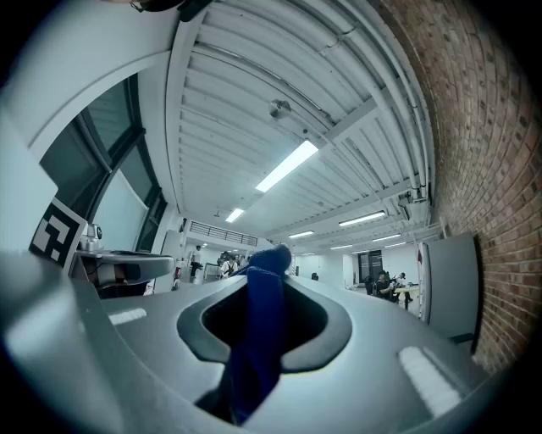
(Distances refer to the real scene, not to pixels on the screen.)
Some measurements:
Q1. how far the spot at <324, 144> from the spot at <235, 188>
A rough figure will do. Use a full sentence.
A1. The distance separating the spot at <324, 144> and the spot at <235, 188> is roughly 197 centimeters.

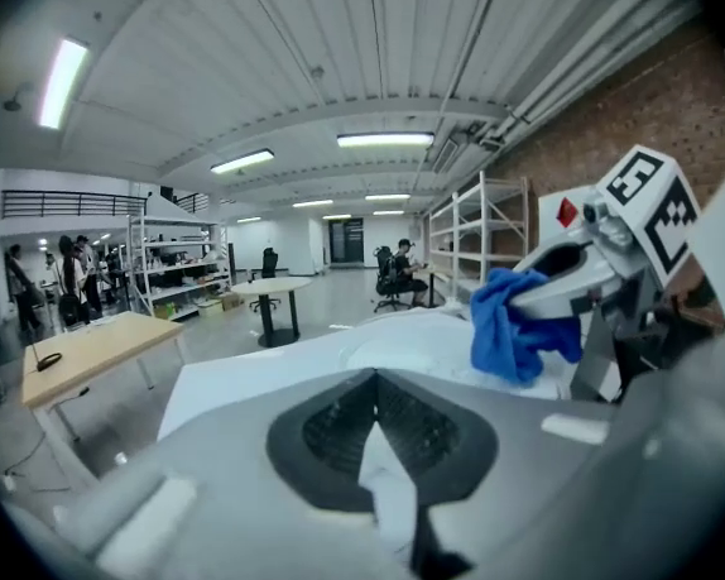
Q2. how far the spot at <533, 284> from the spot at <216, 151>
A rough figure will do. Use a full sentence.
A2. The distance separating the spot at <533, 284> and the spot at <216, 151> is roughly 340 centimeters.

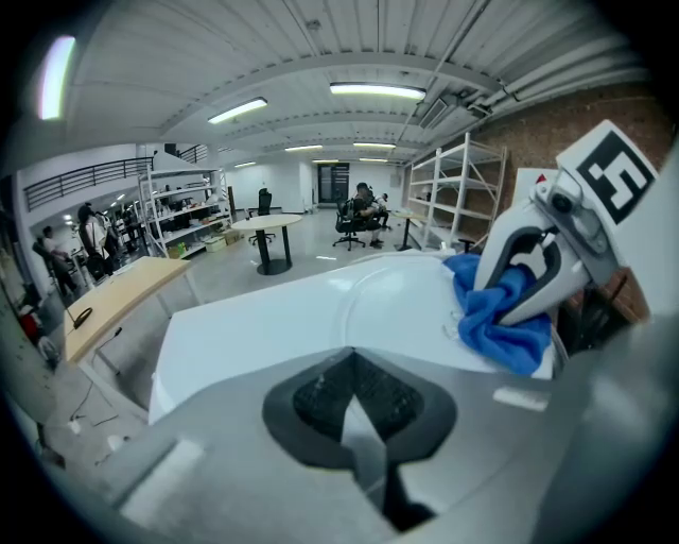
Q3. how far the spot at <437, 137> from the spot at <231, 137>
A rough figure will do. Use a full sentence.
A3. The distance separating the spot at <437, 137> and the spot at <231, 137> is roughly 524 centimeters.

